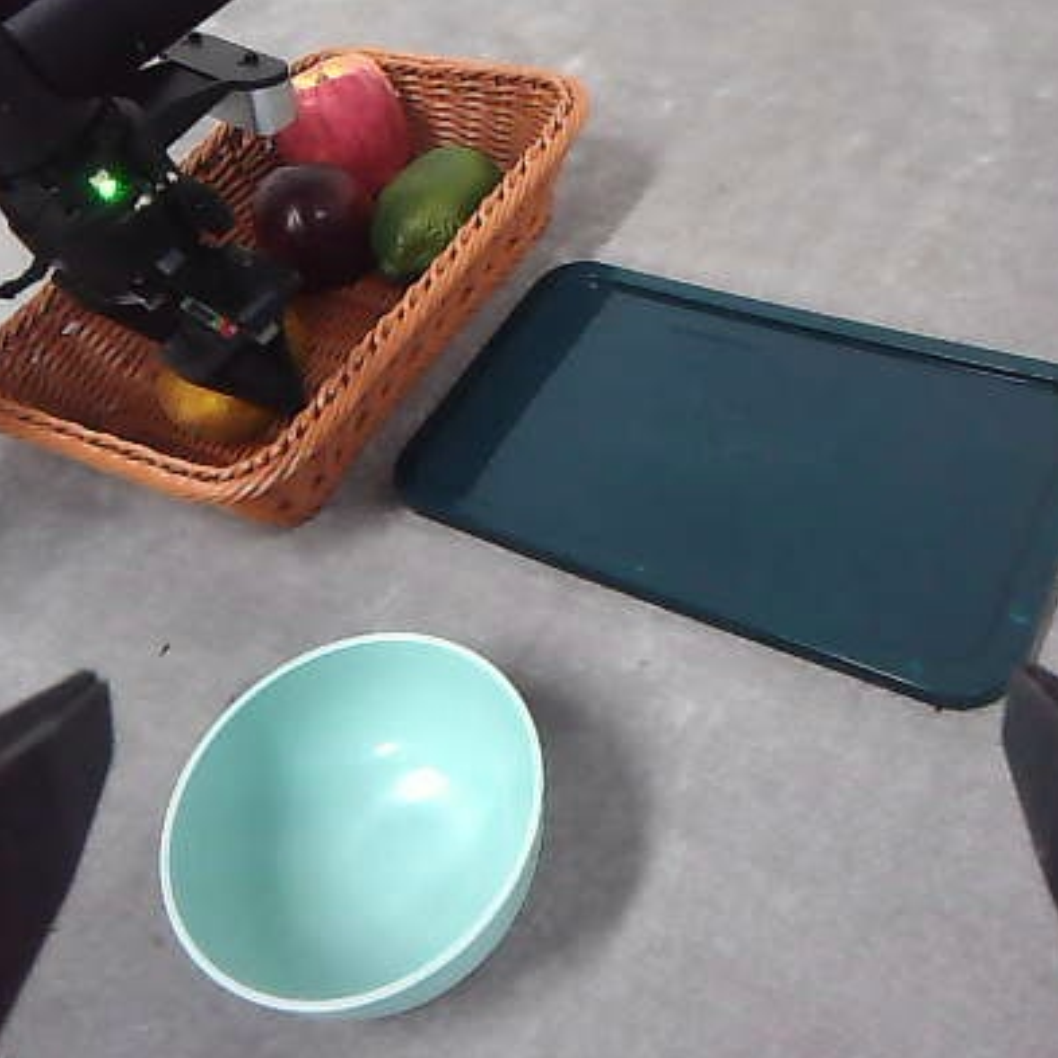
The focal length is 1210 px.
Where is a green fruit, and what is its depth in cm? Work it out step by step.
Position in the image: (434, 205)
Opposite edges: (376, 263), (474, 149)
Apparent size = sqrt((474 - 376)^2 + (263 - 149)^2) = 150 px
True size ≈ 7.5 cm
Distance from the camera = focal length * true size / apparent size = 1210 * 7.5 / 150 = 60.5 cm
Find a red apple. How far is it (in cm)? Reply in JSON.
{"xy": [348, 117], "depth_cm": 60.9}
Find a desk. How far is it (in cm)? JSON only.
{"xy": [806, 17], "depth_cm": 71.6}
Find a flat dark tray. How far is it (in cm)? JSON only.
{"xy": [765, 475], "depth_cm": 48.7}
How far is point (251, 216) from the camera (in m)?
0.595
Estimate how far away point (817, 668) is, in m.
0.429
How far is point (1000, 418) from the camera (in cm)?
48.3
